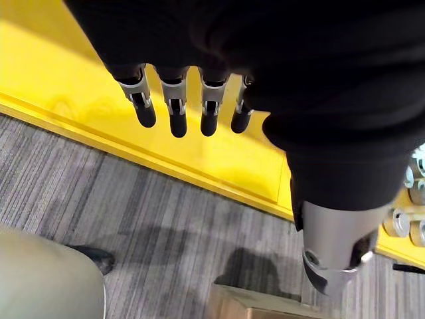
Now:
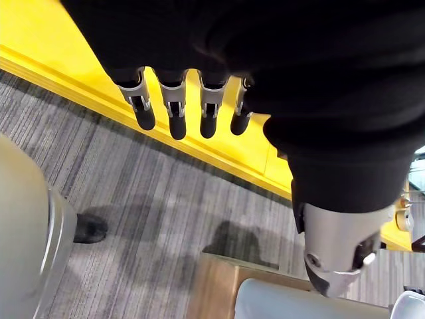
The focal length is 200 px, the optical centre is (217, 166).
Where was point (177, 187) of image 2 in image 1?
[186, 213]
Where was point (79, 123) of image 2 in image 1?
[87, 154]
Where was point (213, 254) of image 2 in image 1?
[225, 286]
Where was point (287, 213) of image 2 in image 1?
hidden
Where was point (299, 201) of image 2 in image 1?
on the gripper
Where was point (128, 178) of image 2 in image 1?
[135, 206]
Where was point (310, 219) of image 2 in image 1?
on the gripper
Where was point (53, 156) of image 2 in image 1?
[62, 189]
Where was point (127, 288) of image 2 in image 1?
out of view
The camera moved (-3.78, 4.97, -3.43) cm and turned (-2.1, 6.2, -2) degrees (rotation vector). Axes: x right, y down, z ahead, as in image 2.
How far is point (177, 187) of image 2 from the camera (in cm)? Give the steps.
Match in image 1: (186, 213)
Lens distortion: small
With the camera's turn undone = (186, 213) rotated by (2.1, -6.2, 2) degrees = (162, 205)
Shift in y = 205 - 187 = 18 px
Pixels from centre = 205 - 166 = 39 px
Depth = (focal length × move down - pixels from centre × move ahead) / shift = (200 × 4.97 - 39 × (-3.43)) / 18 = (994 - (-133.77)) / 18 = 1127.77 / 18 = 62.7 cm
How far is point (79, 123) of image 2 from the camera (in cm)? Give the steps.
Match in image 1: (87, 154)
Lens distortion: small
With the camera's turn undone = (87, 154) rotated by (2.1, -6.2, 2) degrees = (54, 140)
Shift in x = 54 - 79 = -25 px
Pixels from centre = 54 - 217 = -163 px
Depth = (focal length × move right - pixels from centre × move ahead) / shift = (200 × (-3.78) - (-163) × (-3.43)) / (-25) = (-756 - 559.09) / (-25) = -1315.09 / (-25) = 52.6 cm
